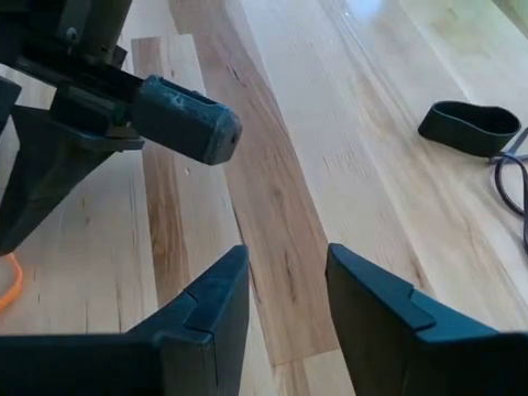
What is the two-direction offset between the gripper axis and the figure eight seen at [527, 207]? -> The alignment correction needed for the figure eight seen at [527, 207] in the gripper frame is 14.3 cm right and 2.0 cm down.
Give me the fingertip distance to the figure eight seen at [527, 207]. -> The figure eight seen at [527, 207] is located 17.1 cm from the end effector's fingertips.
